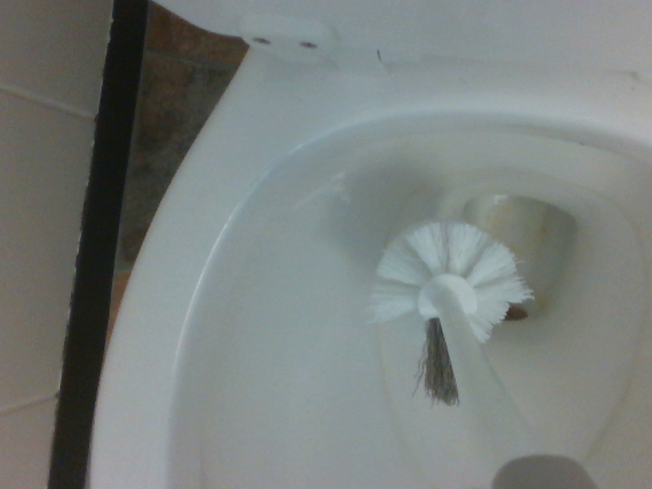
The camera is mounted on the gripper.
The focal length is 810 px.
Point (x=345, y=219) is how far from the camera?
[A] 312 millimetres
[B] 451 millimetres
B
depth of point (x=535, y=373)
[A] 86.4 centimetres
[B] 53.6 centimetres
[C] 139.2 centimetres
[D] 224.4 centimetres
B
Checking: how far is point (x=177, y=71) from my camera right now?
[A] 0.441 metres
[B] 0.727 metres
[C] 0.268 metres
B
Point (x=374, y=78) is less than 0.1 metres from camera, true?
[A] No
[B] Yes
A
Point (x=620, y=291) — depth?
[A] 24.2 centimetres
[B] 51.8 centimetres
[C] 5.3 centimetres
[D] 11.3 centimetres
B
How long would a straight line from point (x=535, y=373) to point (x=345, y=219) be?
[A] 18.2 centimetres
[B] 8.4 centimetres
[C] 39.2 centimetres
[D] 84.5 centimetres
A
